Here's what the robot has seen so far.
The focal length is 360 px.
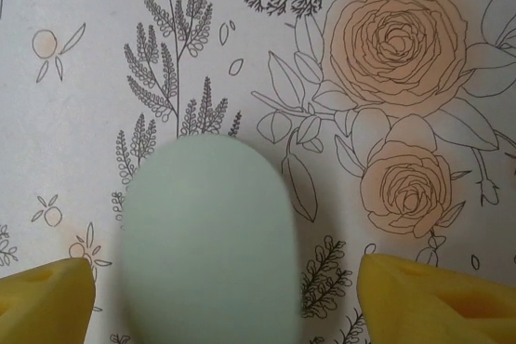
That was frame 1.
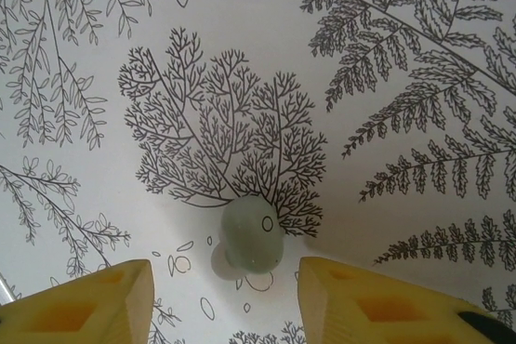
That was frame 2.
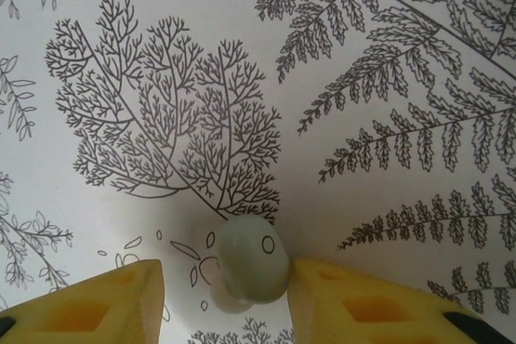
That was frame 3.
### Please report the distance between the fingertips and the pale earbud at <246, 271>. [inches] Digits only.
0.4

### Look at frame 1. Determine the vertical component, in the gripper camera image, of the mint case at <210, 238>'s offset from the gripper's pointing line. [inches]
0.2 up

